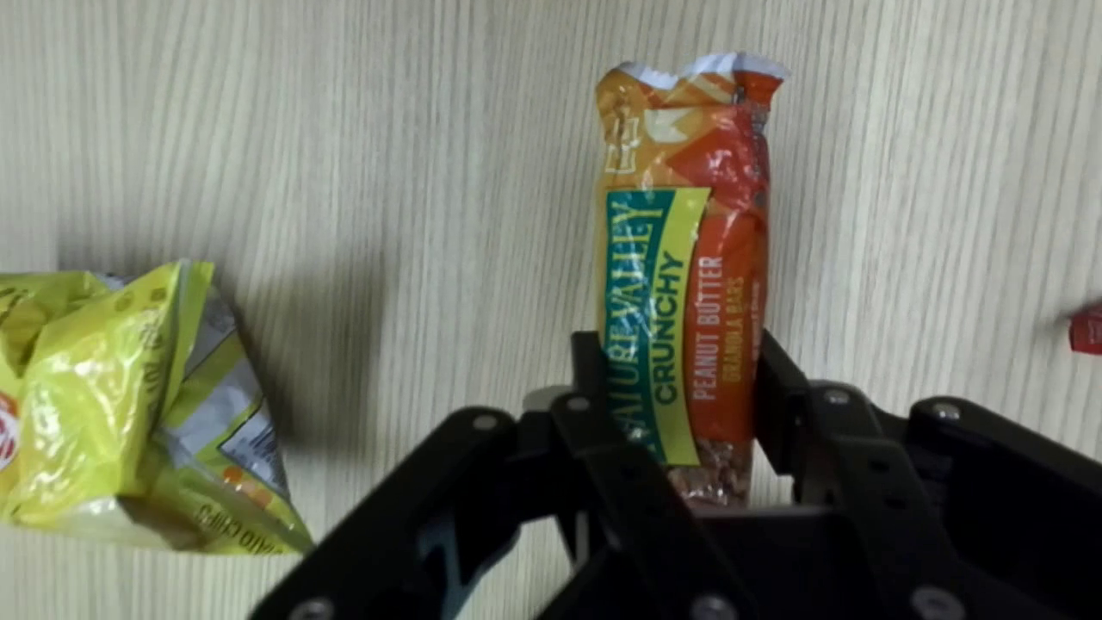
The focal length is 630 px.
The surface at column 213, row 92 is 0 inches above the tabletop.
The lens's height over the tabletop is 9 inches.
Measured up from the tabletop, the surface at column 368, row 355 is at 0 inches.
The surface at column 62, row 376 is 3 inches above the tabletop.
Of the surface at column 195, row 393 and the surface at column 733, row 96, the surface at column 733, row 96 is higher.
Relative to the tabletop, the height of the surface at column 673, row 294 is 3 inches.
